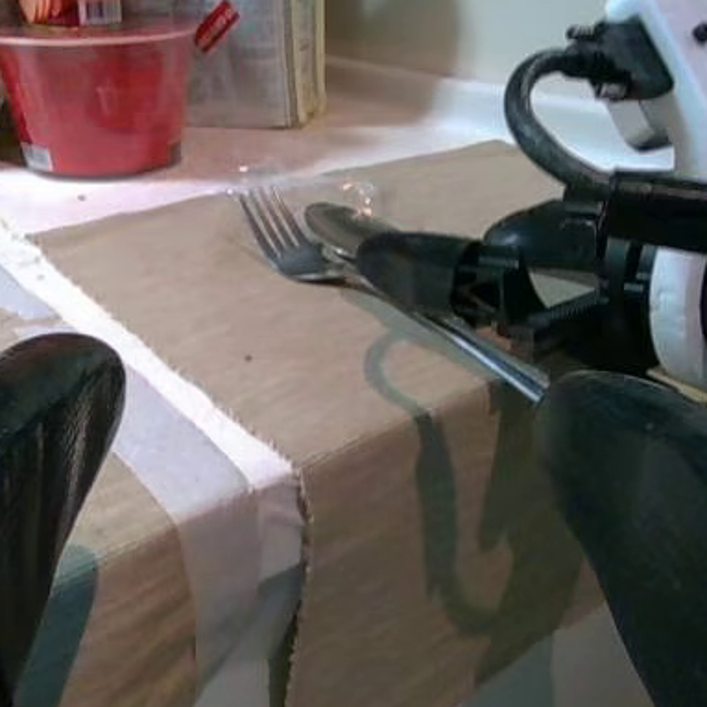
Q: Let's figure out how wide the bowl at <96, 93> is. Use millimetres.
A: 108 mm
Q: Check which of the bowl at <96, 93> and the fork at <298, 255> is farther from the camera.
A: The bowl
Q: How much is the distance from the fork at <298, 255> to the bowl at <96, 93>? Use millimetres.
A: 190 mm
